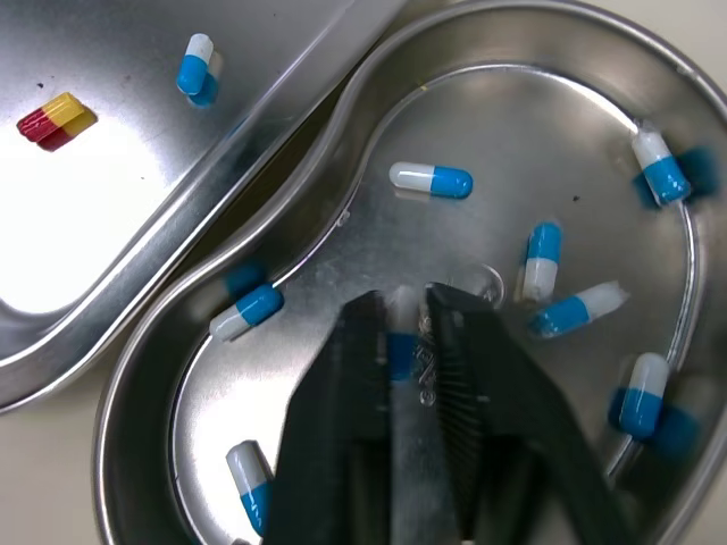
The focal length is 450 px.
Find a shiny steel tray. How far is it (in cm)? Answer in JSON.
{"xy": [526, 95], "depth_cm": 12.4}
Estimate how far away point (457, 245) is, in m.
0.121
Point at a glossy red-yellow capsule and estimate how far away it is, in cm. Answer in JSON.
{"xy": [64, 108], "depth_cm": 13.7}
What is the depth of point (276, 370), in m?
0.114
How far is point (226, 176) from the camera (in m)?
0.106
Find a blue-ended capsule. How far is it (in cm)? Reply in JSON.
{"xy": [193, 70], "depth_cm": 13.6}
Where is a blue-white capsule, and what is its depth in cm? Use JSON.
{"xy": [435, 181], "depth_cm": 12.2}
